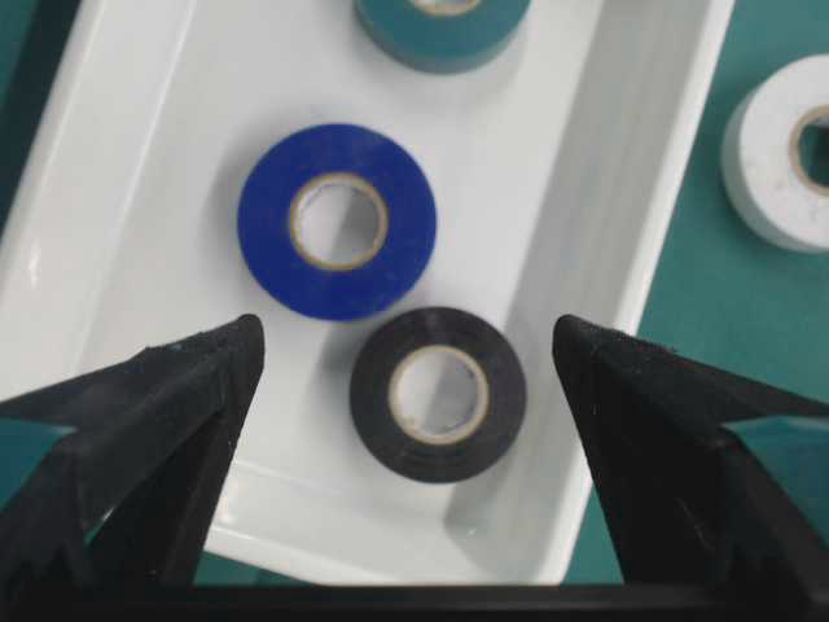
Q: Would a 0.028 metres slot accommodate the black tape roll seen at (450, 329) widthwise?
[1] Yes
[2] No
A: 2
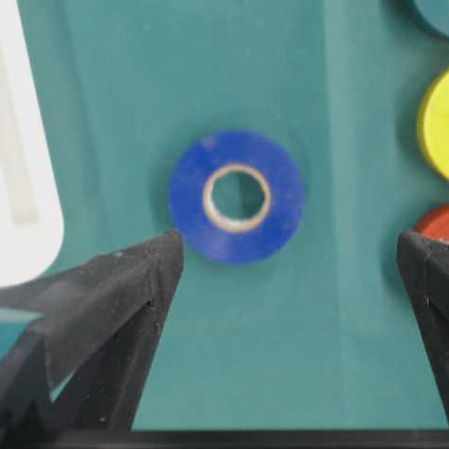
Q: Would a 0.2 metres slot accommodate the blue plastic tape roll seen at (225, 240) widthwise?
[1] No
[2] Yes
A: 2
